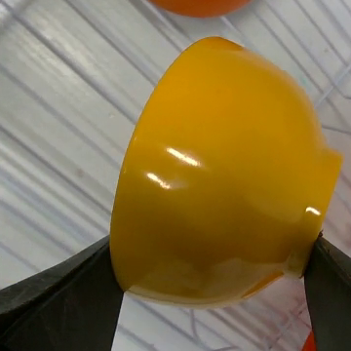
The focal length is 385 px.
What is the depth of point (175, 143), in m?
0.110
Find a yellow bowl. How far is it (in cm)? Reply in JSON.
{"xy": [220, 175], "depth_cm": 11.2}
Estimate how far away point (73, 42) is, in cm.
25.1
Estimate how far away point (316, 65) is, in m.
0.300
